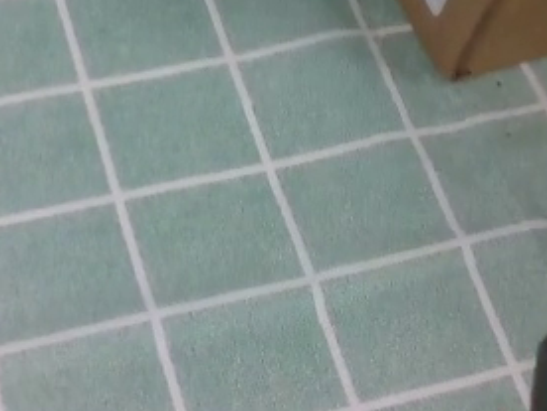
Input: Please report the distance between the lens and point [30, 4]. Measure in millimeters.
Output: About 371 millimeters from the camera.
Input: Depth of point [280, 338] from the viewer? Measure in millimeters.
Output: That's 335 millimeters.
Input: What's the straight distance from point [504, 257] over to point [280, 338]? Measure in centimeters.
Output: Close to 7.2 centimeters.
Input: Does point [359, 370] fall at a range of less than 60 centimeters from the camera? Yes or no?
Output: yes
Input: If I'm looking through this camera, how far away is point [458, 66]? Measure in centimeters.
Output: 37.4 centimeters.
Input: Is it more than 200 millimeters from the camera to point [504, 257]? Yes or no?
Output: yes
